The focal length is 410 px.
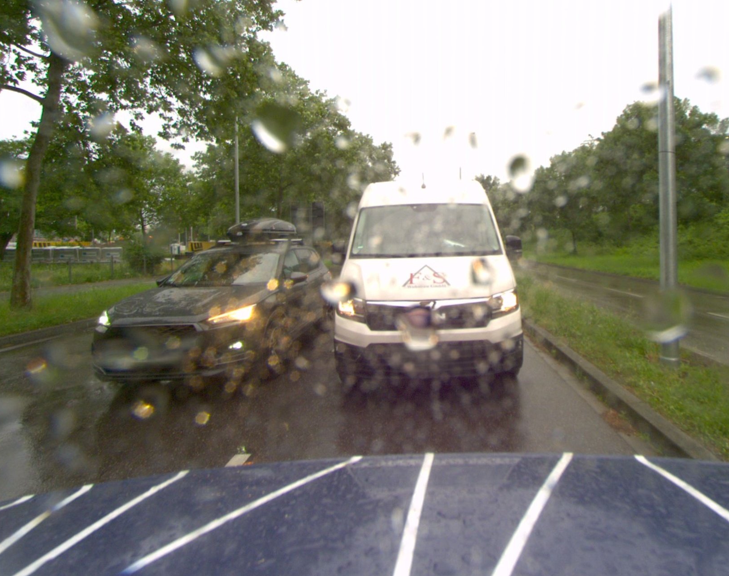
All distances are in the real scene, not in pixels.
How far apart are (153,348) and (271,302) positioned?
4.77 ft

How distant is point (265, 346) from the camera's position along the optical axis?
16.5 ft

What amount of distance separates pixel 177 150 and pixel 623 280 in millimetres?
19440

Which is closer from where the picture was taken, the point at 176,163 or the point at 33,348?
the point at 33,348

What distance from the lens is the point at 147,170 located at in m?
14.0

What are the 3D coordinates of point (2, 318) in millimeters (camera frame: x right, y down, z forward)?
(-7659, 578, 10420)

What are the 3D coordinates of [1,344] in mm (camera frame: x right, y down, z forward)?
(-6256, 938, 8522)

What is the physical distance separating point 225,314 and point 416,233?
273 cm

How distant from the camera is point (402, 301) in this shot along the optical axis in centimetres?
388

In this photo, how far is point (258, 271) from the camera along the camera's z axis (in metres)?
6.54

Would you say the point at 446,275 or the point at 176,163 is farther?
the point at 176,163

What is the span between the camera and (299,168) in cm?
2244

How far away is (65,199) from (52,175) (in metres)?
1.17

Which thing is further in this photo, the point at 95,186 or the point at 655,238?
the point at 655,238

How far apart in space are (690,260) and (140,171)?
28.0 m

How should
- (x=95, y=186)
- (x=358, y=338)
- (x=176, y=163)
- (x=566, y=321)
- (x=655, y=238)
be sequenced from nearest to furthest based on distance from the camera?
1. (x=358, y=338)
2. (x=566, y=321)
3. (x=95, y=186)
4. (x=655, y=238)
5. (x=176, y=163)

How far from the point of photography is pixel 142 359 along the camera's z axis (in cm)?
448

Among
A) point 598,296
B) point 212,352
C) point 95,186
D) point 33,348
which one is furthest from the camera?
point 95,186

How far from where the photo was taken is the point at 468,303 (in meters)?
3.82

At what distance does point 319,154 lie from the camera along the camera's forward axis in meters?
23.5

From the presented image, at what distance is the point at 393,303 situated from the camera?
3925 millimetres

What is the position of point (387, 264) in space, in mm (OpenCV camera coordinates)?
(296, -263, 4633)

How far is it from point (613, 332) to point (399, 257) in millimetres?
3403
